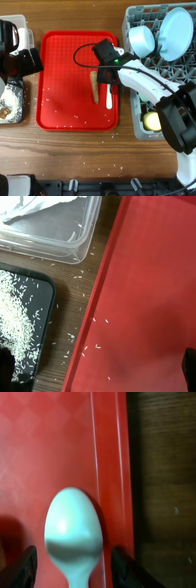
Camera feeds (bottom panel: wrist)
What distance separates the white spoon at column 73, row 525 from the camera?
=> 10 cm
